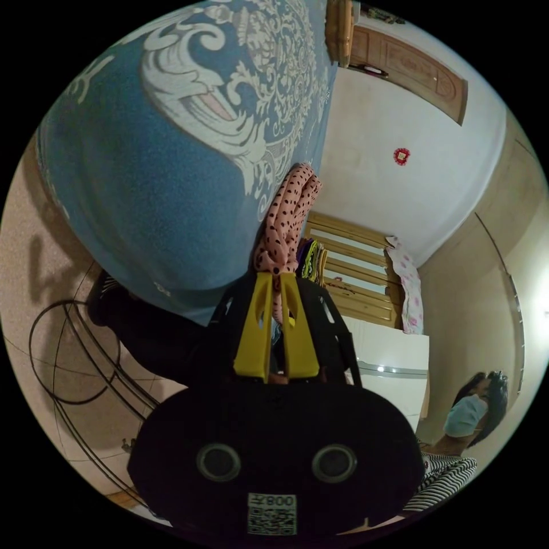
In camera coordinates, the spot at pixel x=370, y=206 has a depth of 2.45 m.
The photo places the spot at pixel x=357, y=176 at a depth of 2.12 m.
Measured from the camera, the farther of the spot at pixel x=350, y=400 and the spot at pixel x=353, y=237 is the spot at pixel x=353, y=237.
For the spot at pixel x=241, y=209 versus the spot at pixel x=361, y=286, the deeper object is the spot at pixel x=361, y=286.
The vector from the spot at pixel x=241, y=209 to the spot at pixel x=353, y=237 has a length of 3.03 m.
